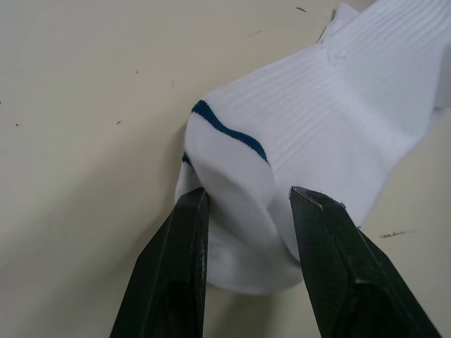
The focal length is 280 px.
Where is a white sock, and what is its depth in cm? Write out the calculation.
Location: (323, 120)
Edges: (262, 68), (378, 194)
Apparent size = sqrt((378 - 262)^2 + (194 - 68)^2) = 171 px
Physical size ≈ 7.7 cm
Distance = focal length * physical size / apparent size = 280 * 7.7 / 171 = 12.6 cm
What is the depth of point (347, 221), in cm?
7.1
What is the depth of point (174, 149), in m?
0.116
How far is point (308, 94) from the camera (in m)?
0.130
